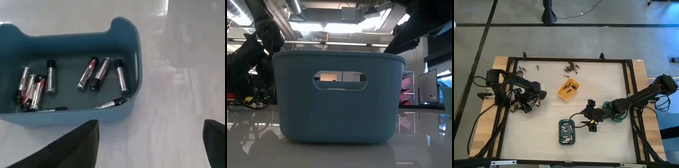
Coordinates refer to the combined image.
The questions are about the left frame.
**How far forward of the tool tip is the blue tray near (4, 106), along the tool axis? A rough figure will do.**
Roughly 0.11 m.

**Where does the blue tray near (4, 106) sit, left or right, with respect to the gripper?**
Left, that's it.

